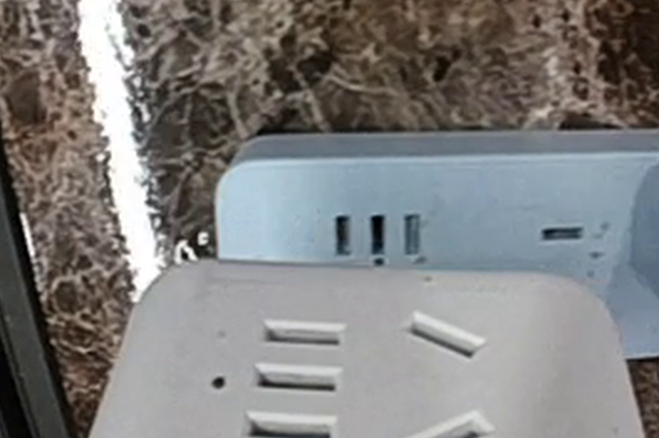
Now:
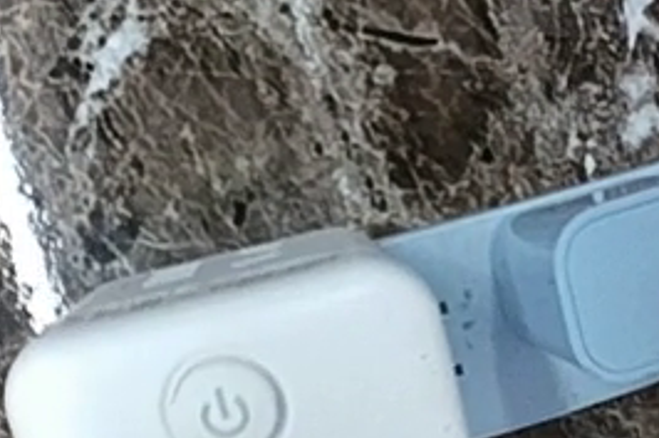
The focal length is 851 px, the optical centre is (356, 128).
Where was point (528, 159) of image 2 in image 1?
out of view
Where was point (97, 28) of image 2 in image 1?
out of view
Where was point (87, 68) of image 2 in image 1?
out of view
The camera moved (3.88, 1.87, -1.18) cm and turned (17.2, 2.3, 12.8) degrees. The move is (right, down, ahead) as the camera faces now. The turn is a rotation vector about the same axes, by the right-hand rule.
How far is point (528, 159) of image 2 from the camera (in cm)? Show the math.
Same point in image 1: out of view, so can't triangulate
Estimated depth ≈ 19.1 cm
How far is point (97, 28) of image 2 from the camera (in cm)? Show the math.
Same point in image 1: out of view, so can't triangulate
Estimated depth ≈ 18.5 cm
